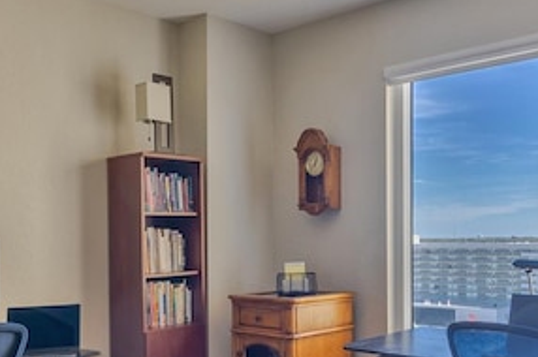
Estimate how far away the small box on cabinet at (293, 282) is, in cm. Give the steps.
Edge pixels: (275, 284), (316, 283)
True size ≈ 26.1 cm
Apparent size = sqrt((316 - 275)^2 + (284 - 283)^2) = 41 px
Focal length ≈ 640 px
Distance = focal length * true size / apparent size = 640 * 26.1 / 41 = 407.4 cm
